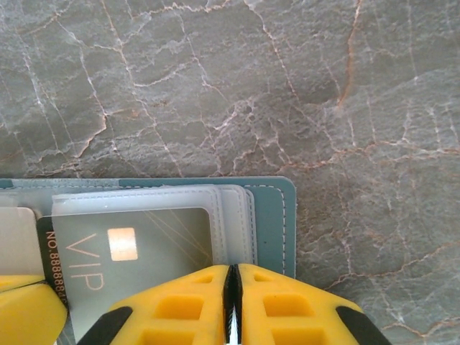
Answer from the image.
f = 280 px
Exercise: find the lateral displacement from the fingertips to the grey credit card seen at column 117, row 254. Round it. Don't use digits.

Left: four centimetres

